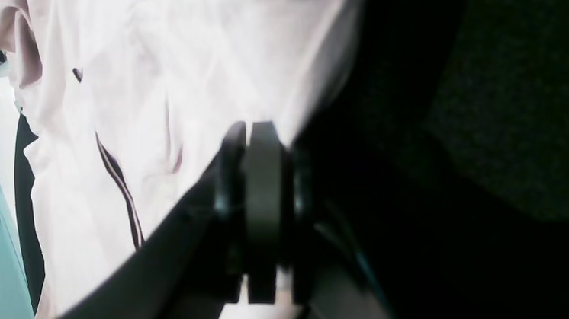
With the spot at pixel x=249, y=199 as zero, what's the depth of the spot at pixel x=82, y=43 in mm? Digits only. -> 168
Guess how far the spot at pixel x=499, y=49 is from the lens. Use mm. Digits only. -> 93
Camera distance of the spot at pixel x=473, y=47 in mm? Digits only. -> 98
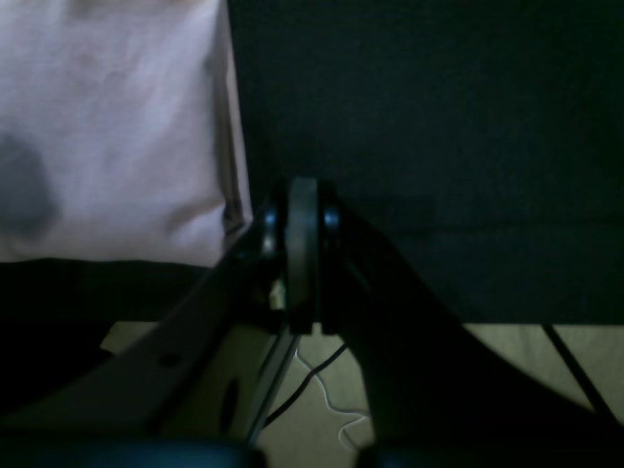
Guess how far the spot at pixel x=303, y=194 is from the lens. Use mm. Digits only. -> 94
Camera distance of the spot at pixel x=253, y=18 in mm? Digits only. -> 170
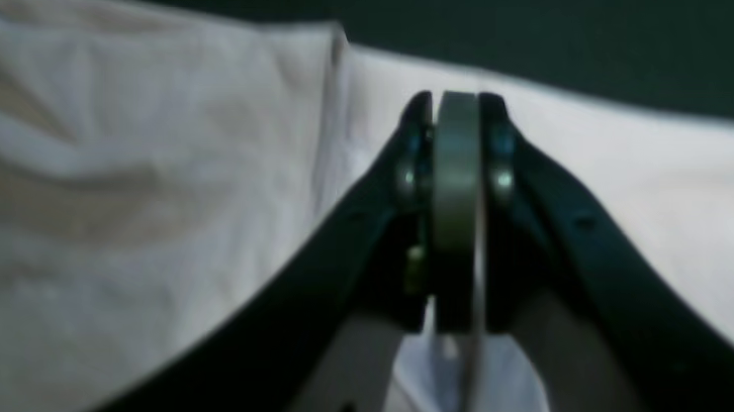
Guess how far the spot at pixel x=466, y=217 is from the lens. Use mm. Digits only. -> 88
Camera distance of the spot at pixel x=456, y=64 in mm? Digits only. -> 230
